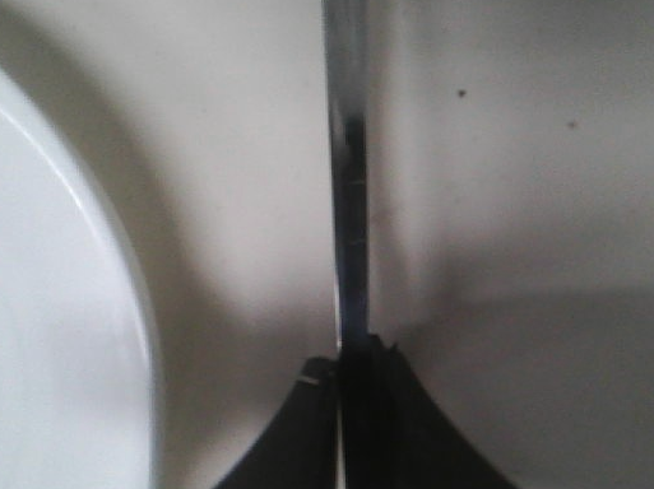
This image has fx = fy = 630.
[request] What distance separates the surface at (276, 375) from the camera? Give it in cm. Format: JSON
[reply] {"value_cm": 13.6}
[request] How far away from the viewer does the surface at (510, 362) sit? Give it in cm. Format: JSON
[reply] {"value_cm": 12.7}
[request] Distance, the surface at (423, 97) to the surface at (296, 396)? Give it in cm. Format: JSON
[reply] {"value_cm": 6.4}
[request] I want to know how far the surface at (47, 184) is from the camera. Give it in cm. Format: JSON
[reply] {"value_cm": 13.2}
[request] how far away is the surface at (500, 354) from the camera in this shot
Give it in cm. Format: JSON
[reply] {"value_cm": 12.7}
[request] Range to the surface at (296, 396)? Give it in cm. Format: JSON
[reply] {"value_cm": 9.7}
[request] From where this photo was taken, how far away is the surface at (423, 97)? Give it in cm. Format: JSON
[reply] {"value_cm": 12.5}
